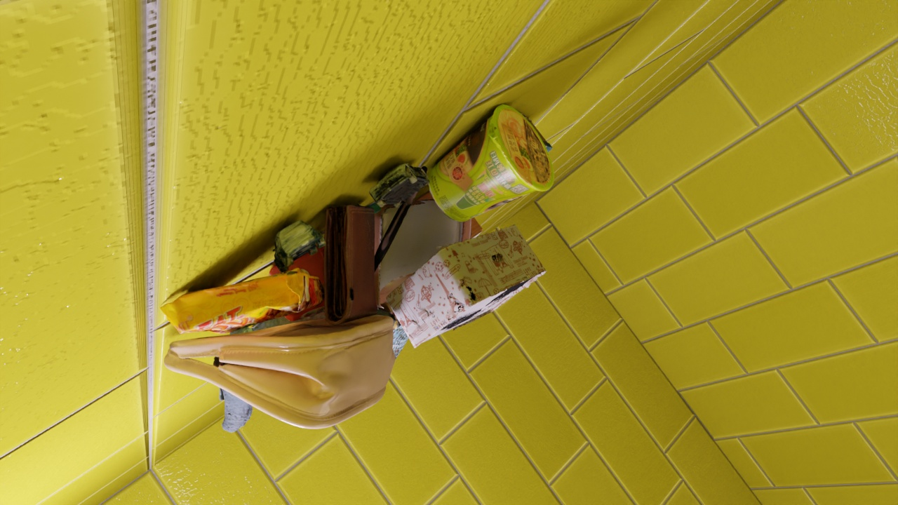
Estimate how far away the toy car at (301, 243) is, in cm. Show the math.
Edges: (274, 264), (320, 232)
True size: about 5.3 cm
Size in pixels = sqrt((320 - 274)^2 + (264 - 232)^2) = 56 px
Focal length: about 640 px
Distance from the camera = focal length * true size / size in pixels = 640 * 5.3 / 56 = 60.6 cm
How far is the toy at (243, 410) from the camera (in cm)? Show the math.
Edges: (218, 396), (392, 314)
True size: about 25.6 cm
Size in pixels = sqrt((392 - 218)^2 + (396 - 314)^2) = 192 px
Distance from the camera = focal length * true size / size in pixels = 640 * 25.6 / 192 = 85.3 cm
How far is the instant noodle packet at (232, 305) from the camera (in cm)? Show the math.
Edges: (167, 320), (321, 287)
True size: about 14.8 cm
Size in pixels = sqrt((321 - 167)^2 + (320 - 287)^2) = 157 px
Distance from the camera = focal length * true size / size in pixels = 640 * 14.8 / 157 = 60.3 cm
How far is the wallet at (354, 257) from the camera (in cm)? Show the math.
Edges: (348, 204), (352, 320)
True size: about 12.2 cm
Size in pixels = sqrt((352 - 348)^2 + (320 - 204)^2) = 116 px
Distance from the camera = focal length * true size / size in pixels = 640 * 12.2 / 116 = 67.3 cm
